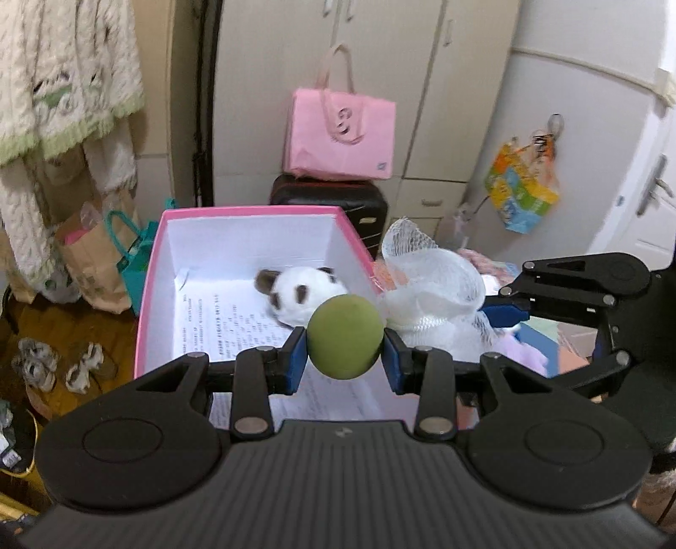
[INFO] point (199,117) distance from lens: 103.3 centimetres
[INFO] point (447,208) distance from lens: 132.5 centimetres
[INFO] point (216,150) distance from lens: 88.9 centimetres
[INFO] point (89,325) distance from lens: 92.5 centimetres
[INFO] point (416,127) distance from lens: 103.3 centimetres
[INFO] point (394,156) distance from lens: 108.4 centimetres
